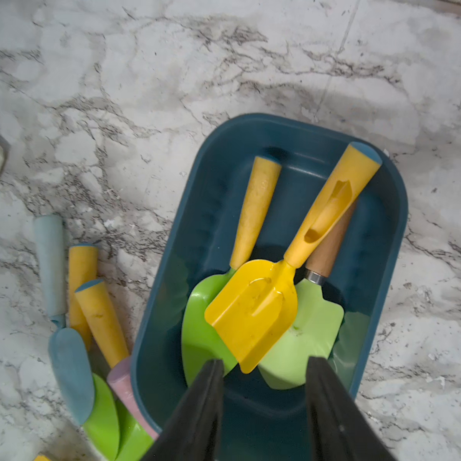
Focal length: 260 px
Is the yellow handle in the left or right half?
Right
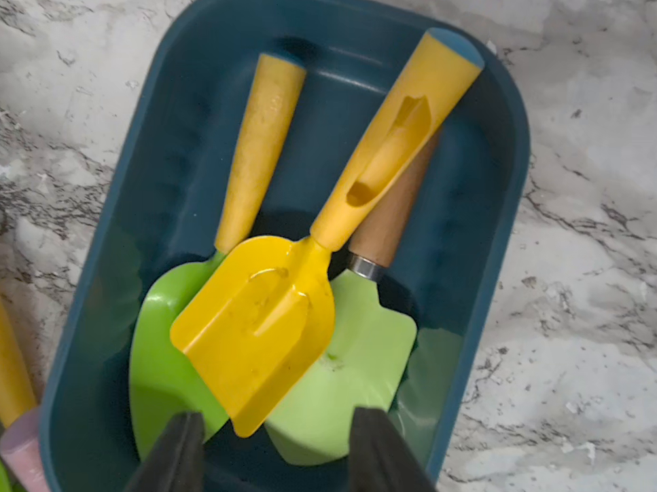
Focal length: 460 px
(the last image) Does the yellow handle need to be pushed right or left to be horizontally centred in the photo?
Left
